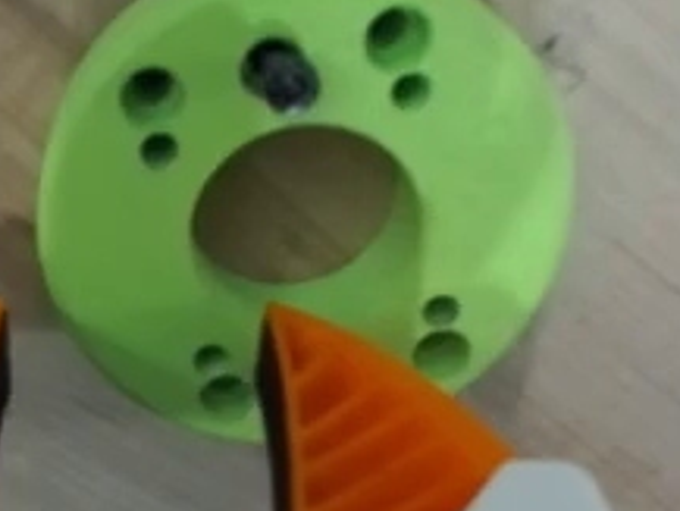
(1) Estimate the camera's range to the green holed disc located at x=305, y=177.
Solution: 210 mm
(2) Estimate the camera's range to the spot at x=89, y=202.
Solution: 199 mm
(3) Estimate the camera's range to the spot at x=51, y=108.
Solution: 197 mm
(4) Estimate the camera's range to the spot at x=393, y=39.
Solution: 186 mm
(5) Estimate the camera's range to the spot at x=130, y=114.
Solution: 189 mm
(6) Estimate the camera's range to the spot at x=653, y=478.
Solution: 254 mm
